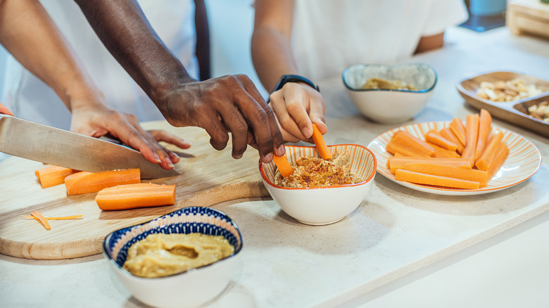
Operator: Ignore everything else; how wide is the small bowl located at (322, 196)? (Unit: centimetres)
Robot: 10.8
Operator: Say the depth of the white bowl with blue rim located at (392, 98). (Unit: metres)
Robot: 0.947
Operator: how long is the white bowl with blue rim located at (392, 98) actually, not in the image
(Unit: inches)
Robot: 4.6
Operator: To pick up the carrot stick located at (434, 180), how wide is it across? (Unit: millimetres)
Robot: 11
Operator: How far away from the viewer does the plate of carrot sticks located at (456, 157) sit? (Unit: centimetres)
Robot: 86.0
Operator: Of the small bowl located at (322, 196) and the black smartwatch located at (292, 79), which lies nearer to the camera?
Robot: small bowl
